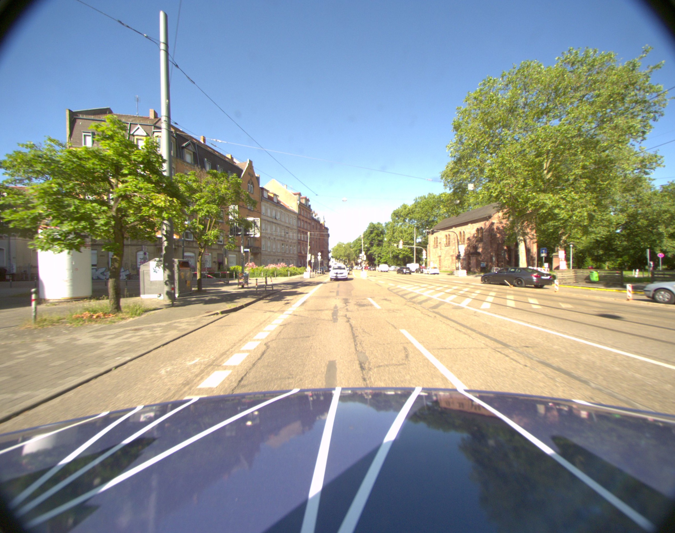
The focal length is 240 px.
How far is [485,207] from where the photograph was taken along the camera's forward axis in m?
44.5

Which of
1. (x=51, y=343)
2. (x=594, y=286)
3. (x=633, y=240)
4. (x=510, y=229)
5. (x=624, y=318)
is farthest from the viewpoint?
(x=633, y=240)

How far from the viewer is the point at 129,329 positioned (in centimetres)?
640

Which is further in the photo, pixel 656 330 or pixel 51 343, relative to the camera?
pixel 656 330

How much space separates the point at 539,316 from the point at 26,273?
45308 mm

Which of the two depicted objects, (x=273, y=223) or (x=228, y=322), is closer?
(x=228, y=322)

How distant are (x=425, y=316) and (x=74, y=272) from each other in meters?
13.4

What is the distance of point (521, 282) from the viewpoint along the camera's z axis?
1673 centimetres

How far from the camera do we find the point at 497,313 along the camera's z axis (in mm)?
8605

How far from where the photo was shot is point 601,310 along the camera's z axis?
9.16 meters

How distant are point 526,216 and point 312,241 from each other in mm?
52460

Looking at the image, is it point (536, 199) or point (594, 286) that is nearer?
point (594, 286)

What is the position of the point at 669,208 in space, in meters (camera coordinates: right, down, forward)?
(48.74, -8.89, 34.89)

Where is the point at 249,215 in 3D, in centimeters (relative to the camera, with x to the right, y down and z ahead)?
(-1588, -967, 4235)

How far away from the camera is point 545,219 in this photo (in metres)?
25.5

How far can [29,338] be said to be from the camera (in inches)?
219

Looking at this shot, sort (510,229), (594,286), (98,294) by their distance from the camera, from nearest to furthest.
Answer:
1. (98,294)
2. (594,286)
3. (510,229)

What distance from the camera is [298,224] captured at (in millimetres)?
60064

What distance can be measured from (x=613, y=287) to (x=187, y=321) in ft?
83.9

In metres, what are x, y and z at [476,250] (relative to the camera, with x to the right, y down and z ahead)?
(22.44, -2.99, 38.57)

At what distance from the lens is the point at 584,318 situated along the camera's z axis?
7.84 meters

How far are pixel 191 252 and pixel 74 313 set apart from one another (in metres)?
26.0

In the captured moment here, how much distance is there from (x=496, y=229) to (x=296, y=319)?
41.8m
